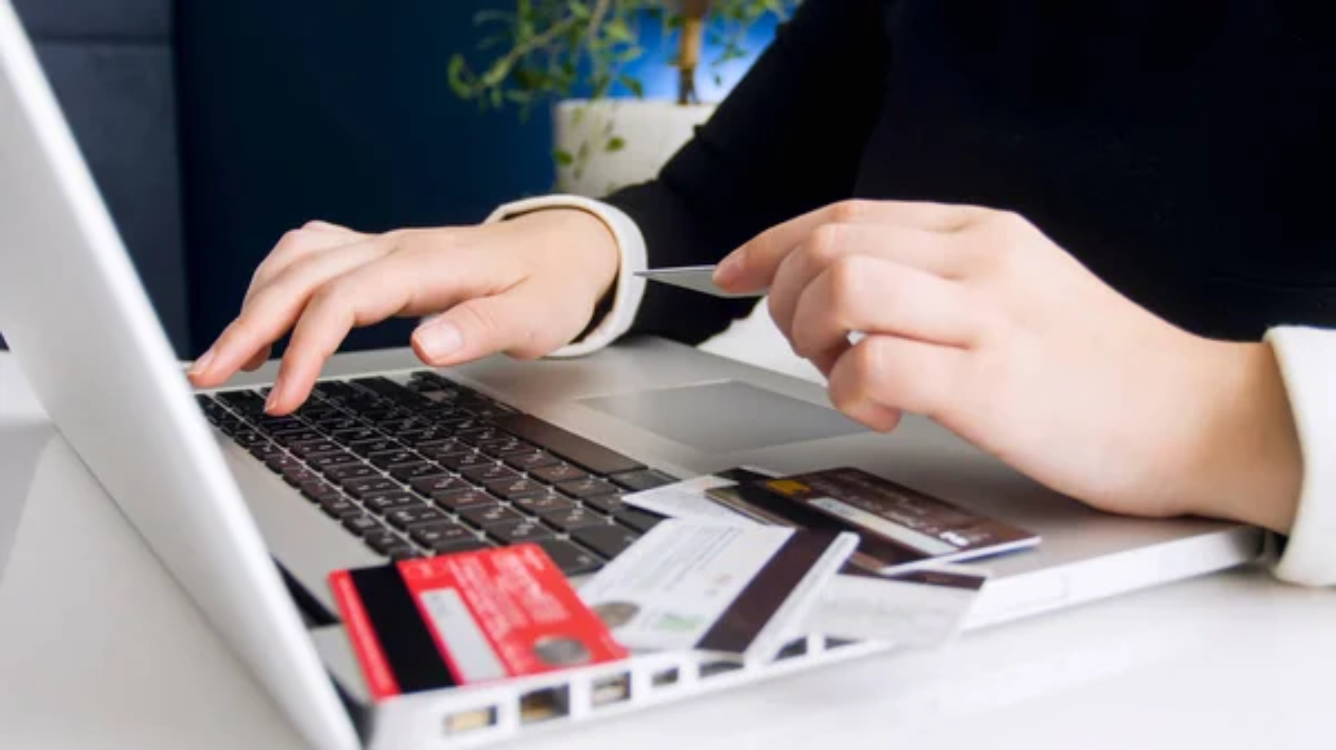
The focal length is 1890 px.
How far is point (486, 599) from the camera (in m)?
0.58
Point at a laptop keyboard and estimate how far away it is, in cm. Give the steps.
Location: (441, 470)
Edges: (205, 412), (660, 519)
Size in pixels = √((660 - 205)² + (519 - 412)²) = 467 px
Real size ≈ 18.4 cm
Distance = focal length × real size / size in pixels = 1890 × 18.4 / 467 = 74.5 cm
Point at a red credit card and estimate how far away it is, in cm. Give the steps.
Location: (466, 619)
Edges: (344, 622), (602, 622)
Size in pixels = 602 - 344 = 258 px
Real size ≈ 7.7 cm
Distance = focal length × real size / size in pixels = 1890 × 7.7 / 258 = 56.4 cm
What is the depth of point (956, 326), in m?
0.67
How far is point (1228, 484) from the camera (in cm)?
68.2
